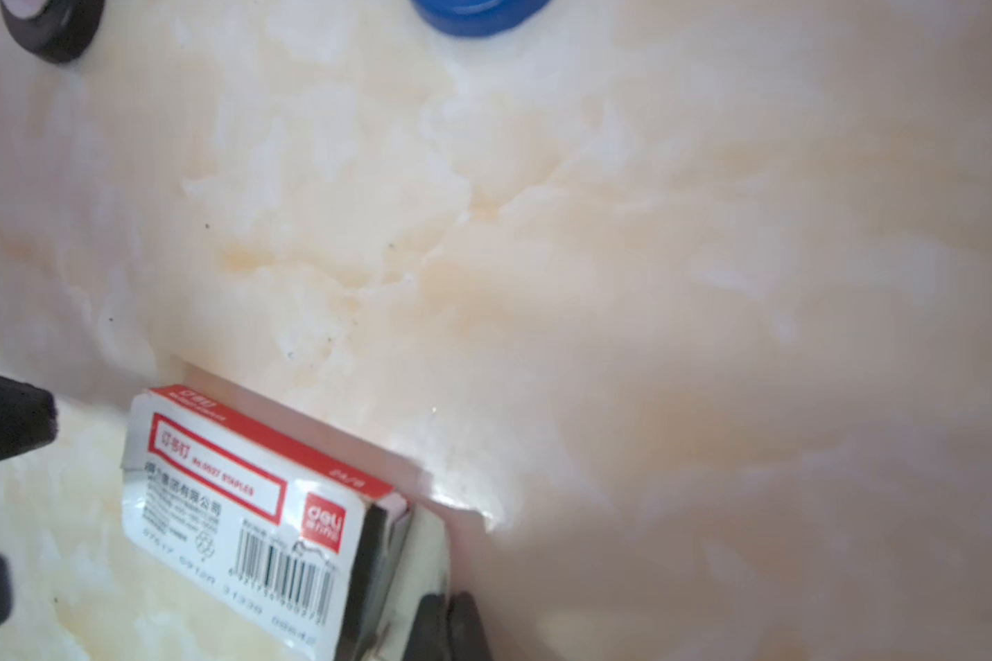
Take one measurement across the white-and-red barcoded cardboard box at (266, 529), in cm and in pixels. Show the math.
Real size ≈ 4.0 cm
Endpoints: (223, 601), (316, 449)
Size in pixels = √((316 - 223)² + (601 - 449)²) = 178 px
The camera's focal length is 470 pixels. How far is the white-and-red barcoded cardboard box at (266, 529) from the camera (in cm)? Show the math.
Distance from the camera = focal length · real size / size in pixels = 470 · 4.0 / 178 = 10.6 cm
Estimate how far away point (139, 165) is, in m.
0.127
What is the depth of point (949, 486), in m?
0.067
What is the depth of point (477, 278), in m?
0.092
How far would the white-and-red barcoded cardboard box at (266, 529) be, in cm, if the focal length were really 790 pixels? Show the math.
Distance from the camera = focal length · real size / size in pixels = 790 · 4.0 / 178 = 17.8 cm
